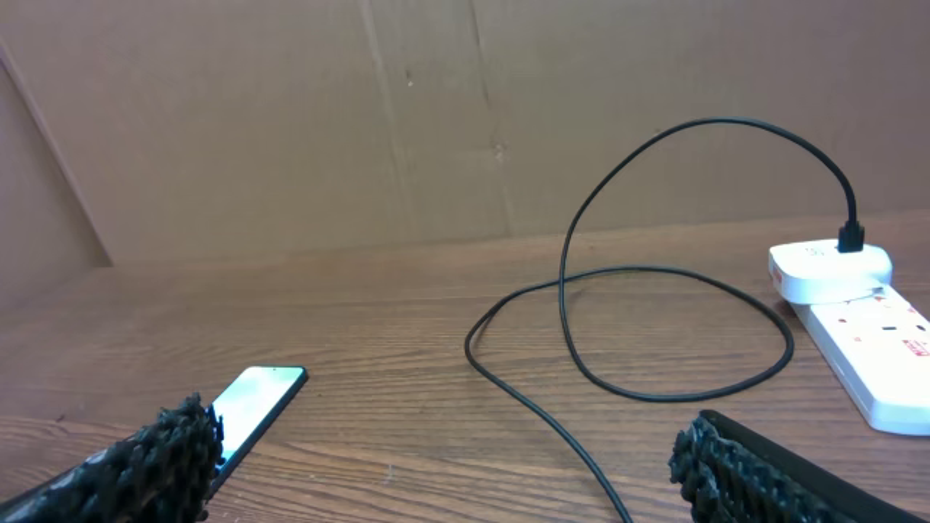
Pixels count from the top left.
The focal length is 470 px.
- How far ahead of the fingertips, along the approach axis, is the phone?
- 262 millimetres
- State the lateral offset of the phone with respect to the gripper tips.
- Left by 187 millimetres
